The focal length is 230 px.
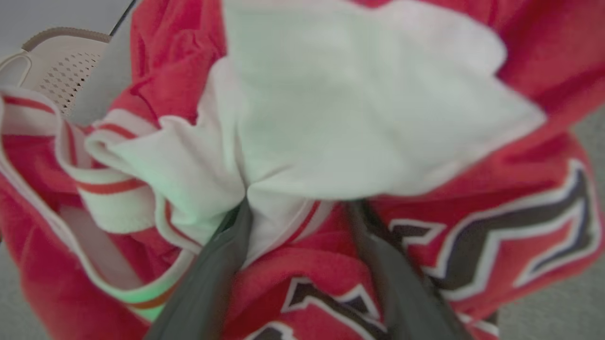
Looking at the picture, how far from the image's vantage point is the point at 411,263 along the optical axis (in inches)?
2.70

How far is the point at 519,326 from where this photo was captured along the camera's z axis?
0.290ft

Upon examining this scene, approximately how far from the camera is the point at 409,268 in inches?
2.64

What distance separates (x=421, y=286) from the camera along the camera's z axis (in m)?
0.06
